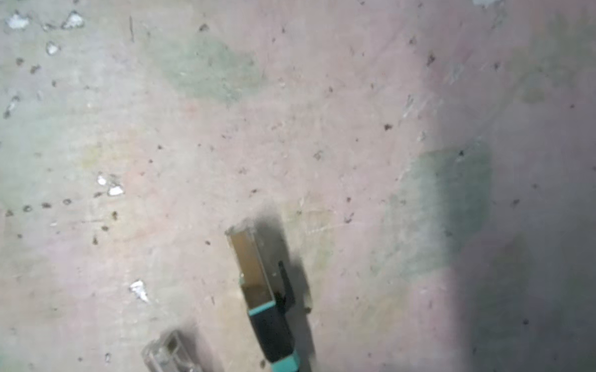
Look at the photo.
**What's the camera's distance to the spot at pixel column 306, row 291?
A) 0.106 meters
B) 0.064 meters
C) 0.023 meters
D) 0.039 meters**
A

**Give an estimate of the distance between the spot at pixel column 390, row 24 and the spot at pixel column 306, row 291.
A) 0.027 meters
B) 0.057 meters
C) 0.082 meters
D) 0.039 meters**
C

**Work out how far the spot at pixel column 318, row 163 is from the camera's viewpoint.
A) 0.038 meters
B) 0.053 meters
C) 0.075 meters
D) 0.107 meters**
D

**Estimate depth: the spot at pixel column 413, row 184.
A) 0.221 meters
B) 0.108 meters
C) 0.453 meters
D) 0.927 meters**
B

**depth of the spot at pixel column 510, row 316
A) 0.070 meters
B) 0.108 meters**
B

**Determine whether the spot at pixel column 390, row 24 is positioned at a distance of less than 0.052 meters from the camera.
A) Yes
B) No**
B

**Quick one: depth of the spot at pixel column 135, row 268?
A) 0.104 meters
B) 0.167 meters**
A

